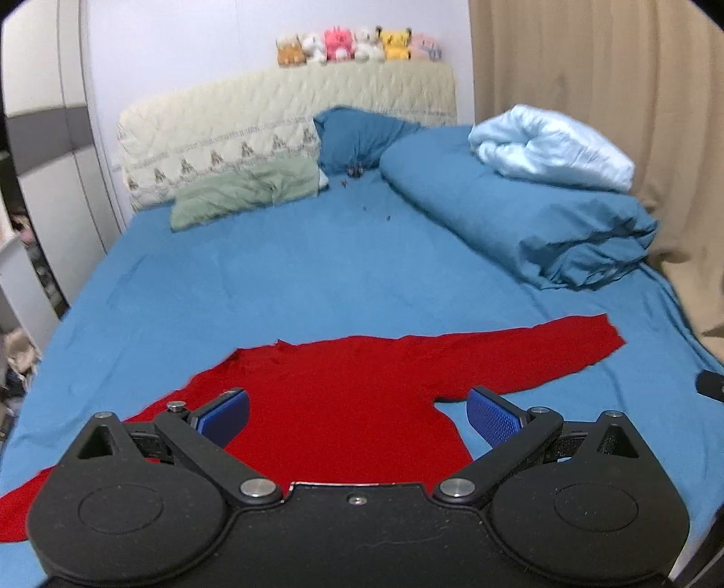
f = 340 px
### Distance of the point at (339, 123) from the lens in centimetres?
136.6

### Where in the image do you see a rolled blue duvet, and how far from the camera (in centimetres)? Answer "unknown" if you can't see it.
(521, 221), 59.8 centimetres

### Find a red knit sweater and give the pixel. Answer "unknown" if you can't see it.
(344, 408)

### The blue pillow at (357, 140) is how far from the camera in centimetres? Answer "unknown" if you can't see it.
136.0

### How far away from the viewer does the green pillow sit in centimetres? Answer "unknown" if you can't see it.
116.3

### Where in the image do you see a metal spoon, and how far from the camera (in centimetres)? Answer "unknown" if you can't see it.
unknown

